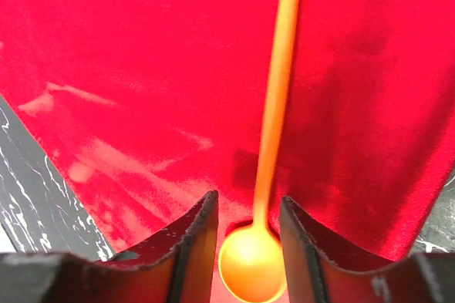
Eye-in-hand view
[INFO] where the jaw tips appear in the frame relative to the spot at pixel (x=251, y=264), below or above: above
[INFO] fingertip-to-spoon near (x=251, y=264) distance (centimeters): 4
